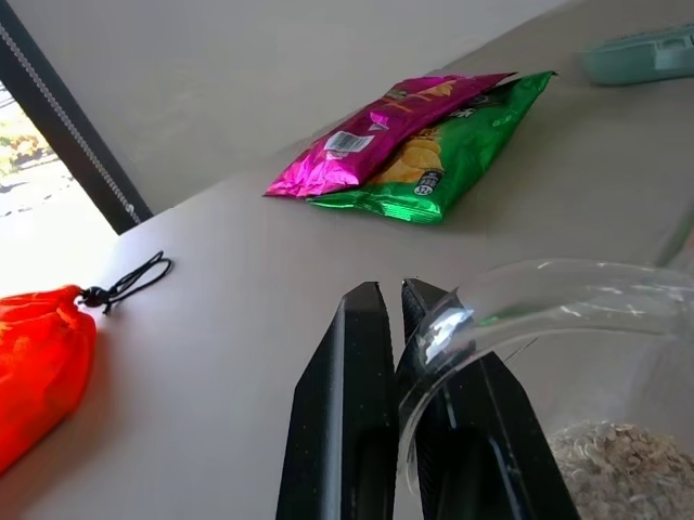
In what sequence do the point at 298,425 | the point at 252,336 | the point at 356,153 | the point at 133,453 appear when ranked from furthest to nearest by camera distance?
the point at 356,153 → the point at 252,336 → the point at 133,453 → the point at 298,425

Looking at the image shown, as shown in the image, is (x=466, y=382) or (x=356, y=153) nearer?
(x=466, y=382)

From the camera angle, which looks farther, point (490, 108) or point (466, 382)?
point (490, 108)

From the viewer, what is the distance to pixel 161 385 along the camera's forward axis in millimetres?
246

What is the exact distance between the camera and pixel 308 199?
0.365 metres

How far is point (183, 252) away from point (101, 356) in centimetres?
11.6

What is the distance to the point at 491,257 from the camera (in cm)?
24.4

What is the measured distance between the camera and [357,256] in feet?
0.945

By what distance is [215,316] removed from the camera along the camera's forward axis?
0.284 metres

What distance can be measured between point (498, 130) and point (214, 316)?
0.244 metres

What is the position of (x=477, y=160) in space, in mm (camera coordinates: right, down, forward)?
(92, -70, 301)

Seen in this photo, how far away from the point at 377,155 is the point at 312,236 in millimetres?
78

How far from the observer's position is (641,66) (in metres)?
0.337

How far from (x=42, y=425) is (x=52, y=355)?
3.7 cm

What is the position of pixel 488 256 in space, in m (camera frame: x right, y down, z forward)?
(0.081, -0.002, 0.246)

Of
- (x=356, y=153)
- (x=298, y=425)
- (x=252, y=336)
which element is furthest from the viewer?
(x=356, y=153)

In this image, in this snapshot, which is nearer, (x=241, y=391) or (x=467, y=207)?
(x=241, y=391)

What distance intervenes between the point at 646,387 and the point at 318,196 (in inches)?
10.45

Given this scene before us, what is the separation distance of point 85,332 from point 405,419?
285 millimetres

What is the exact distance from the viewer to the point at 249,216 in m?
0.393

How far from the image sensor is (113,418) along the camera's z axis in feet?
0.774

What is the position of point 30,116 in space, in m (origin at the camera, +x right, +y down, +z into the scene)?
(-0.412, -0.188, 0.552)

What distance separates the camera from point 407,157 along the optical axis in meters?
0.309
